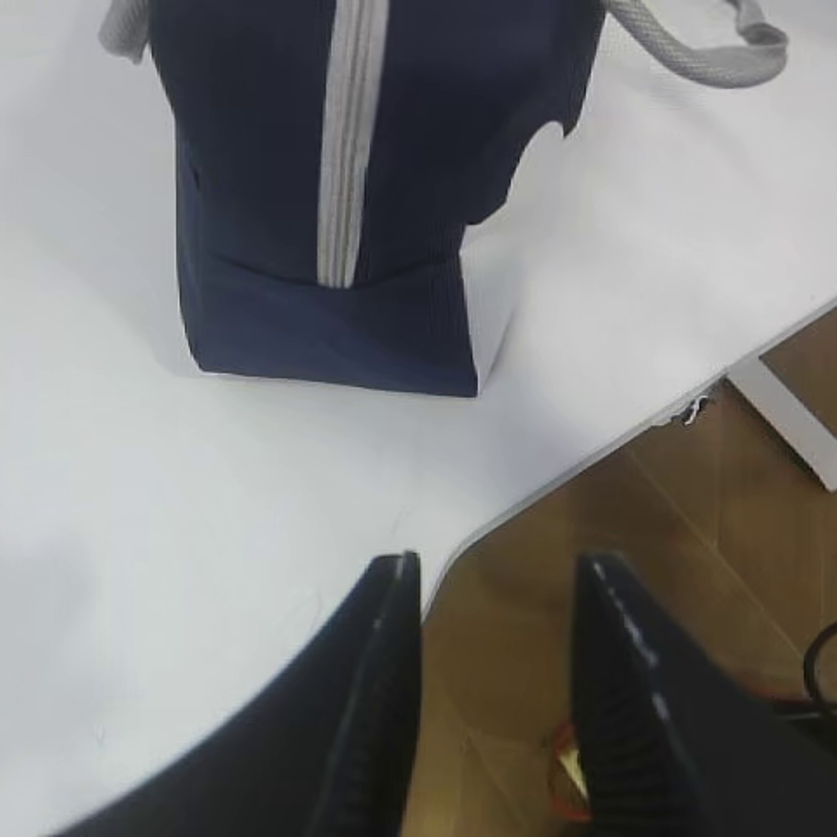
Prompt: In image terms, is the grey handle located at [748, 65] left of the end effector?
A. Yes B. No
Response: B

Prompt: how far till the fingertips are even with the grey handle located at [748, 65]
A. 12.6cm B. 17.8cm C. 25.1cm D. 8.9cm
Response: C

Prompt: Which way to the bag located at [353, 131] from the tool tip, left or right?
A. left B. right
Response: A

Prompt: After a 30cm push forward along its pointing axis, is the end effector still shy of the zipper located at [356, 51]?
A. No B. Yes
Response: A

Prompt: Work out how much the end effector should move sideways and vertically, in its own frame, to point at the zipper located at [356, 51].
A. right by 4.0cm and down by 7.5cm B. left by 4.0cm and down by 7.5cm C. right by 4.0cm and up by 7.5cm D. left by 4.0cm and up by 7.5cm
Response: D

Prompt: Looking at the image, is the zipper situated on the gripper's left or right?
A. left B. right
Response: A

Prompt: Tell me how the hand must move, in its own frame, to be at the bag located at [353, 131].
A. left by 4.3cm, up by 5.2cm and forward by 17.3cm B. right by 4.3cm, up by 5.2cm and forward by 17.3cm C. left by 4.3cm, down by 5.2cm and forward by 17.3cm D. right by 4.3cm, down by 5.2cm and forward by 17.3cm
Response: A

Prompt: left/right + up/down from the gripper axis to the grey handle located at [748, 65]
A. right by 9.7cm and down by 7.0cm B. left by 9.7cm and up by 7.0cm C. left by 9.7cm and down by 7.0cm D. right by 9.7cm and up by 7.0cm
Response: D

